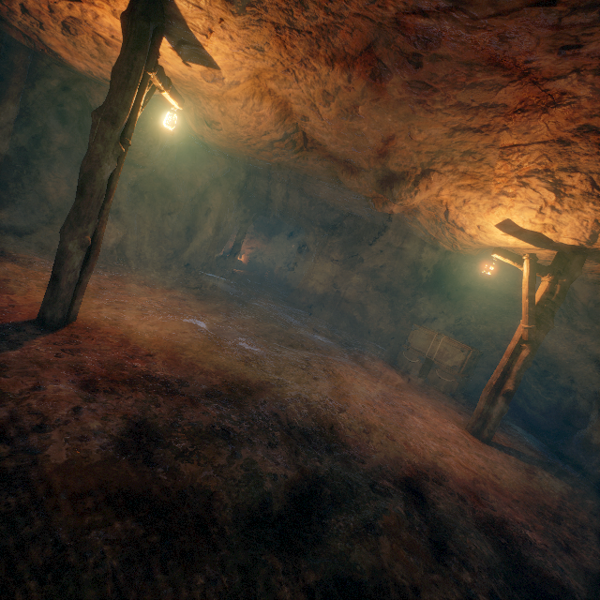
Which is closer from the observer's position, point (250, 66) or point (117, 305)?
point (250, 66)

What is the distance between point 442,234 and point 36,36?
10.4m

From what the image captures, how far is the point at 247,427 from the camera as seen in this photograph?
12.8 ft

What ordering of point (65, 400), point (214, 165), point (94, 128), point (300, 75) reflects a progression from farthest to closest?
point (214, 165) > point (300, 75) > point (94, 128) > point (65, 400)

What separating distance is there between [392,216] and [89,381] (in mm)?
10509

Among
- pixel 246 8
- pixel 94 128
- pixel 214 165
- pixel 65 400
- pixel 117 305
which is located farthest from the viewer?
pixel 214 165

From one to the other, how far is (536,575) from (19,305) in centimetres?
787

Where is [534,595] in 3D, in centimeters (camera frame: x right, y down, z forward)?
(249, 313, 318)

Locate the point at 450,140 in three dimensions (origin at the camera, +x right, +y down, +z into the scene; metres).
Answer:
(2.70, -2.87, 5.38)

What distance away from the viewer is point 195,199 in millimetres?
13945

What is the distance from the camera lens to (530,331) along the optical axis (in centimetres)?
661

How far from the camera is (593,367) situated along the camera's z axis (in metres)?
9.77

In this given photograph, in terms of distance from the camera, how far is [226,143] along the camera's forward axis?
8422 mm

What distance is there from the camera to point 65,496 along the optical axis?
218 cm

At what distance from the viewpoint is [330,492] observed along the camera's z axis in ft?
11.1

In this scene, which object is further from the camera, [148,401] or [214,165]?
[214,165]

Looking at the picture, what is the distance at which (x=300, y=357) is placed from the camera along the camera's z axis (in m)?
7.12

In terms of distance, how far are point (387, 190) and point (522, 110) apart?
3.55m

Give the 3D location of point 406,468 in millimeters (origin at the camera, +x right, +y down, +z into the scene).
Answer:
(1618, 2559, 4562)

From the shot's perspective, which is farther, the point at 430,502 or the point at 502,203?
the point at 502,203

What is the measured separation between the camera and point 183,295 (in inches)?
342

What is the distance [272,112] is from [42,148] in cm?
763

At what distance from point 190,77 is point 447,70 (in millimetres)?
5200
